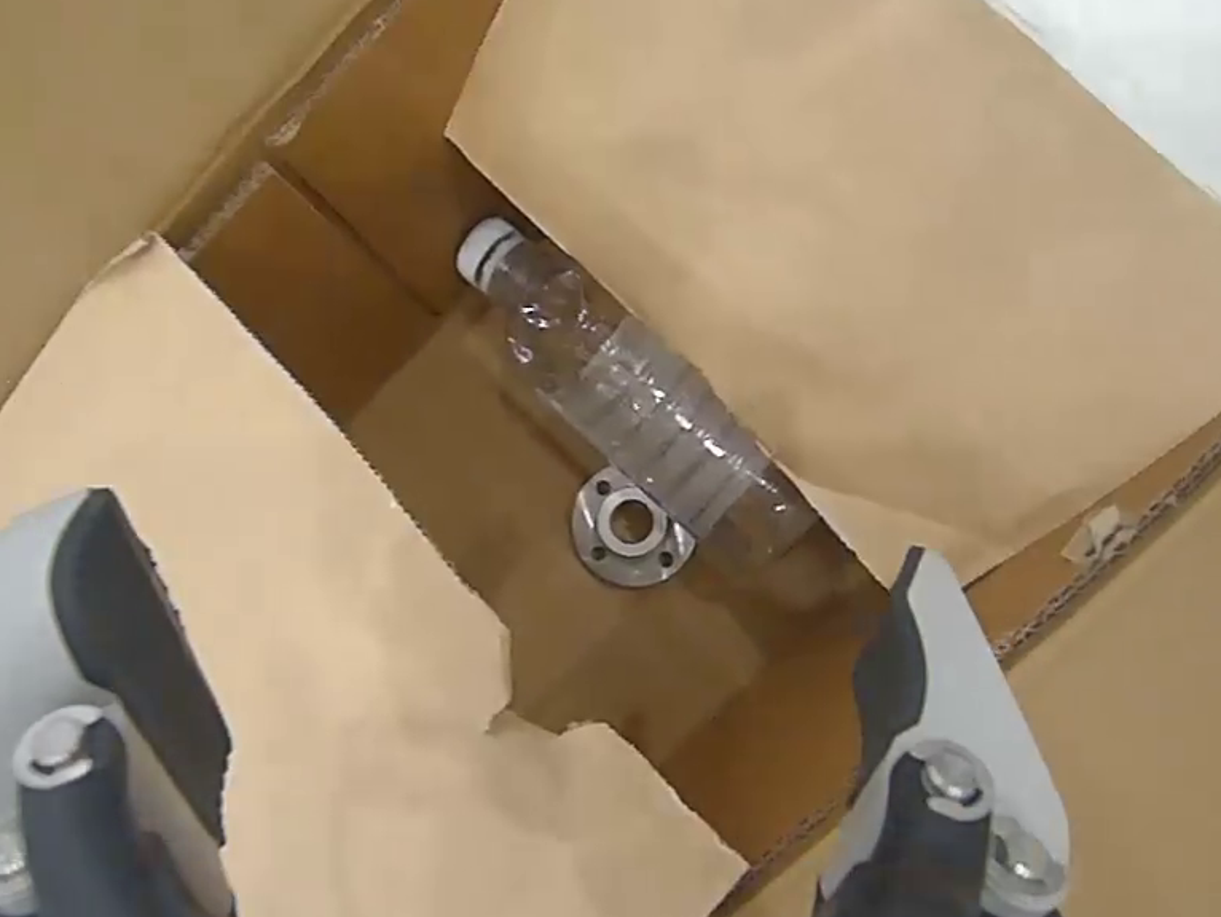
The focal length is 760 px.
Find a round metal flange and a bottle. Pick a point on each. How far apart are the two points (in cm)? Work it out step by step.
Round metal flange: at (627, 543), depth ~ 32.9 cm
Bottle: at (590, 361), depth ~ 32.2 cm
Gap across the image ~ 7.9 cm
Depth gap = 32.9 - 32.2 = 0.7 cm
Straight-line distance = sqrt(gap across the image**2 + depth gap**2) = sqrt(7.9**2 + 0.7**2) = 7.9 cm
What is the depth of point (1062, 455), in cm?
19.7
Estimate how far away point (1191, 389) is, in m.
0.18
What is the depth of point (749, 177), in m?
0.22
